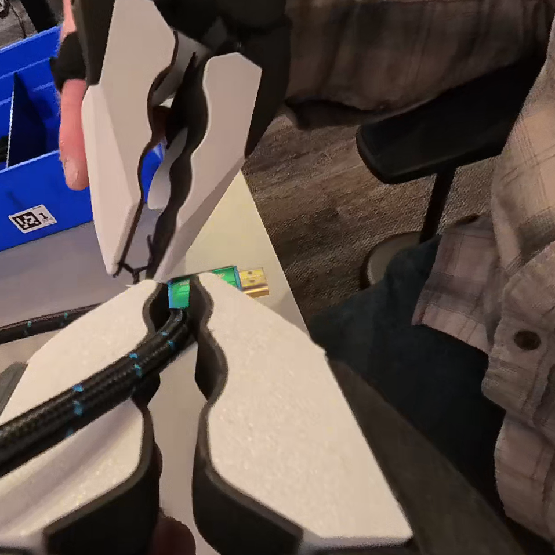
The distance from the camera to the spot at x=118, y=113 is 161 mm.
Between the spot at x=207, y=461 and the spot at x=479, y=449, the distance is 340 mm.
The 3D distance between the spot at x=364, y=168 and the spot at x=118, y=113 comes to 1312 mm.
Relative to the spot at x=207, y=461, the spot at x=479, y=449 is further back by 291 mm.
